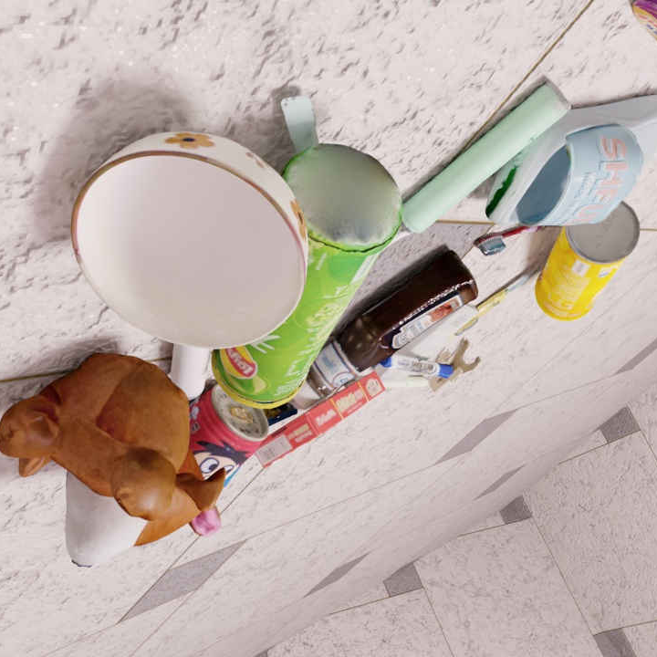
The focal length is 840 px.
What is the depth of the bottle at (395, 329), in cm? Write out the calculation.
Opposite edges: (290, 402), (473, 278)
Real size across the line of sight ≈ 20.1 cm
Size in pixels = √((473 - 290)² + (402 - 278)²) = 221 px
Depth = focal length × real size / size in pixels = 840 × 20.1 / 221 = 76.4 cm
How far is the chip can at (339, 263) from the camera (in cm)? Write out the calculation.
Opposite edges: (360, 151), (260, 408)
Real size across the line of sight ≈ 17.6 cm
Size in pixels = √((360 - 260)² + (408 - 151)²) = 276 px
Depth = focal length × real size / size in pixels = 840 × 17.6 / 276 = 53.6 cm
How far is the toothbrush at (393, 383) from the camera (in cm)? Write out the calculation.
Opposite edges: (357, 378), (428, 384)
Real size across the line of sight ≈ 8.2 cm
Size in pixels = √((428 - 357)² + (384 - 378)²) = 71 px
Depth = focal length × real size / size in pixels = 840 × 8.2 / 71 = 97.0 cm
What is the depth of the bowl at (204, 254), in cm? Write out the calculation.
Opposite edges: (71, 240), (307, 240)
Real size across the line of sight ≈ 11.9 cm
Size in pixels = 307 - 71 = 236 px
Depth = focal length × real size / size in pixels = 840 × 11.9 / 236 = 42.4 cm
